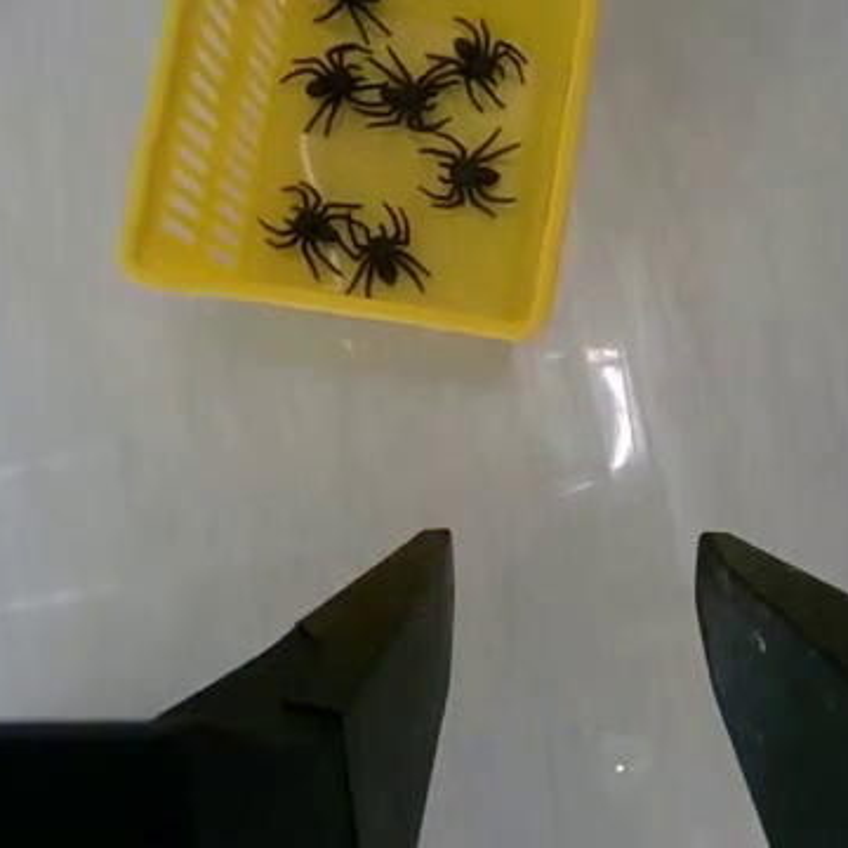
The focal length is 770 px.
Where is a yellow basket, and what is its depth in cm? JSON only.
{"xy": [227, 154], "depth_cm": 23.2}
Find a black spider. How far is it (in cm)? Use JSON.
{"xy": [472, 177], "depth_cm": 25.1}
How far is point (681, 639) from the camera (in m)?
0.247
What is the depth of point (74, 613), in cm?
24.4
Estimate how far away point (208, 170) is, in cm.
22.3
